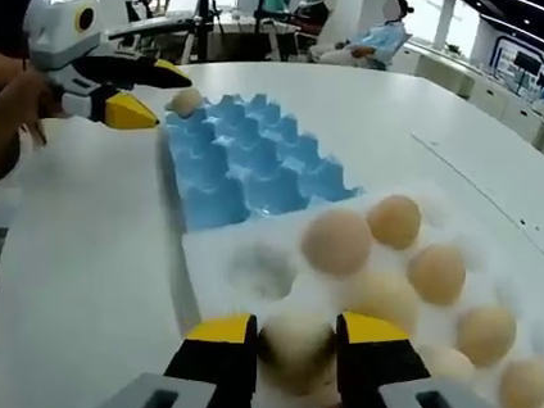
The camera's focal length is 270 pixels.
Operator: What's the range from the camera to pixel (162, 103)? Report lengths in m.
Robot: Depth: 0.402 meters.
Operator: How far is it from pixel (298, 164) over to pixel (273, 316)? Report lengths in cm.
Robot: Approximately 13.7 centimeters.
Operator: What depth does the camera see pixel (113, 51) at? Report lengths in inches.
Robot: I'd say 8.9 inches.
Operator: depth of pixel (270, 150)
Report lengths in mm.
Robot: It's roughly 250 millimeters from the lens.
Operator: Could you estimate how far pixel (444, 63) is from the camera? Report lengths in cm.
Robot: Maybe 239.7 centimeters.
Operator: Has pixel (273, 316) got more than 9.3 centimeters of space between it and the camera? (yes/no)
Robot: yes
